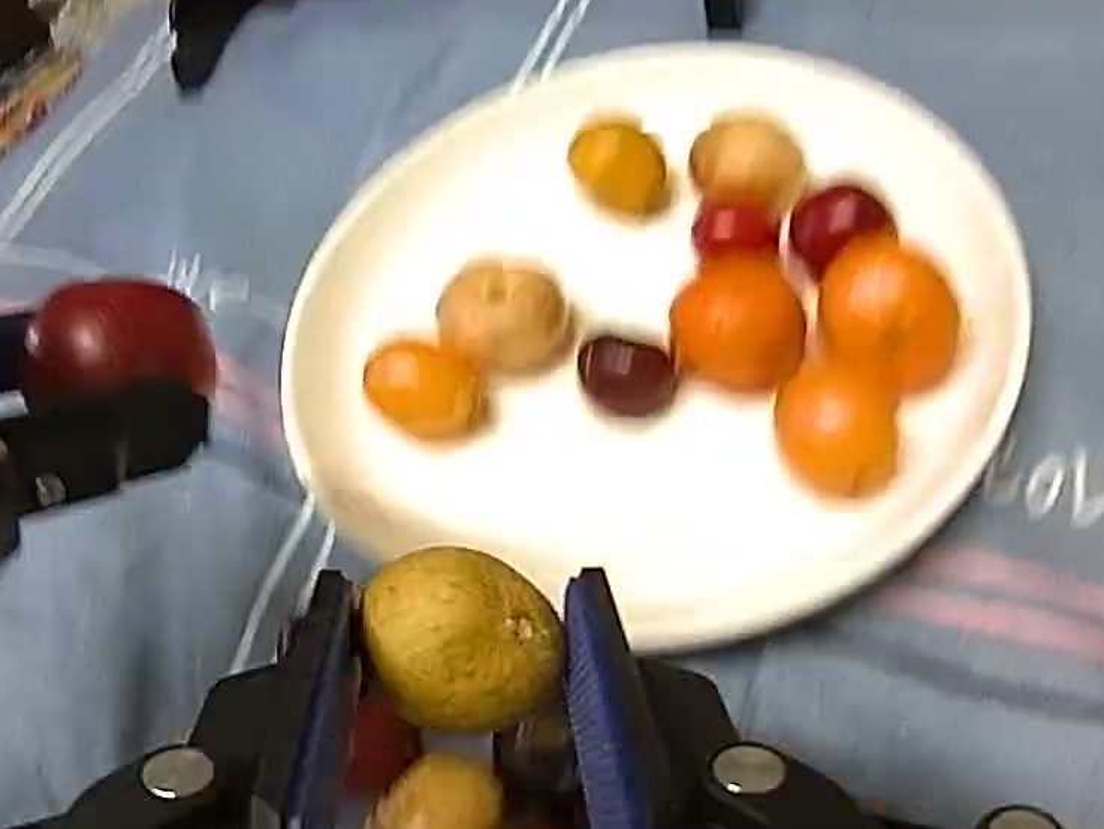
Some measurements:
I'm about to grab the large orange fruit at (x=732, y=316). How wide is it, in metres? 0.042 metres
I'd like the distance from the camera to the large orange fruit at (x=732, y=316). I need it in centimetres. 27.1 centimetres
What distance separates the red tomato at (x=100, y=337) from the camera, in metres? 0.164 metres
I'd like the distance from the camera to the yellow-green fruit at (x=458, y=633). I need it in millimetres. 110 millimetres
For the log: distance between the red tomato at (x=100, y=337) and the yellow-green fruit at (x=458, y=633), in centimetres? 9.5 centimetres
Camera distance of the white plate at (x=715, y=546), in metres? 0.262 metres
